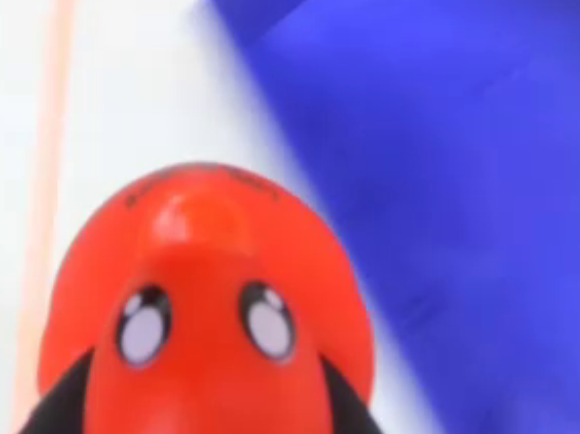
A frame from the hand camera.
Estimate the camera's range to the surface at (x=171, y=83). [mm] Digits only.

282

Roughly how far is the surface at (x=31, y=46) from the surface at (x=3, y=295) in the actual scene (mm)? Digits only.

117

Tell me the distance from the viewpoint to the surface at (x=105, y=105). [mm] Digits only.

293

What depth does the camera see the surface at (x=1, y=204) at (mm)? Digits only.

310

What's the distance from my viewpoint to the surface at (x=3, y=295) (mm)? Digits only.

304

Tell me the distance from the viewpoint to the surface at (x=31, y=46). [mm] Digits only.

315

